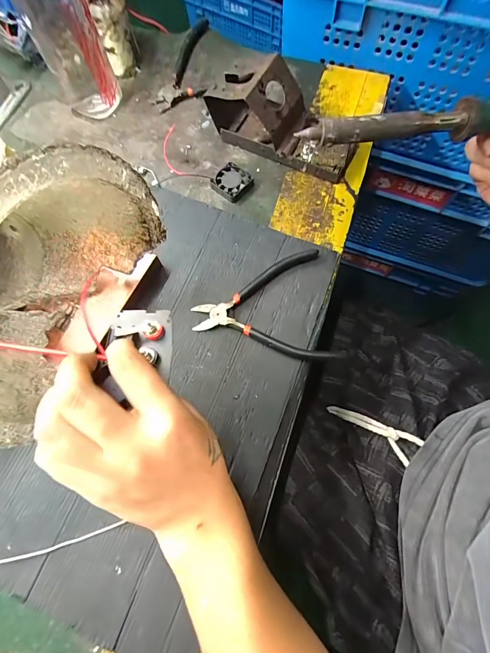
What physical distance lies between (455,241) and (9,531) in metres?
0.87

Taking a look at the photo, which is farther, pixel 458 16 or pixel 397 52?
pixel 397 52

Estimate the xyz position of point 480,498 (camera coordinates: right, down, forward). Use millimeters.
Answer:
(216, 158, 298)

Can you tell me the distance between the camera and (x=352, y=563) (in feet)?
1.06

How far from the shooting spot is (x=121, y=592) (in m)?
0.27

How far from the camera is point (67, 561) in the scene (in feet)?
0.90

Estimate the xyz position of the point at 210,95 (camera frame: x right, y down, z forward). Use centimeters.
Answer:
(-3.9, -26.1, 36.7)

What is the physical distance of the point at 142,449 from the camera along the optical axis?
0.600 ft

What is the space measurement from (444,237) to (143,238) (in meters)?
0.68

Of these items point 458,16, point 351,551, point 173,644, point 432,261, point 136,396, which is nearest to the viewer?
point 136,396

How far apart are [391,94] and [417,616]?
64.8 centimetres

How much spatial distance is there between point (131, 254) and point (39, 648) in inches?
13.35

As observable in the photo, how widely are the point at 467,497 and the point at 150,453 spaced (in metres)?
0.30

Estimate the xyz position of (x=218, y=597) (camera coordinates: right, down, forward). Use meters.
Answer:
(-0.017, 0.170, 0.203)

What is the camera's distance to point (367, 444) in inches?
14.81

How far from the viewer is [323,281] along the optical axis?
353mm

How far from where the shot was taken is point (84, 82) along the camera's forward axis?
397 millimetres

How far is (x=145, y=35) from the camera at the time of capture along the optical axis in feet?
1.59

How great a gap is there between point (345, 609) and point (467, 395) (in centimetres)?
27.7

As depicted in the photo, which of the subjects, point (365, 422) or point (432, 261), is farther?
point (432, 261)

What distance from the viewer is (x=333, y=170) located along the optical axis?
38.8 centimetres

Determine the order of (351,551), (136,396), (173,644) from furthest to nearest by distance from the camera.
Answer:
(351,551) → (173,644) → (136,396)

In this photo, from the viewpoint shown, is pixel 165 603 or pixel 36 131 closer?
pixel 165 603
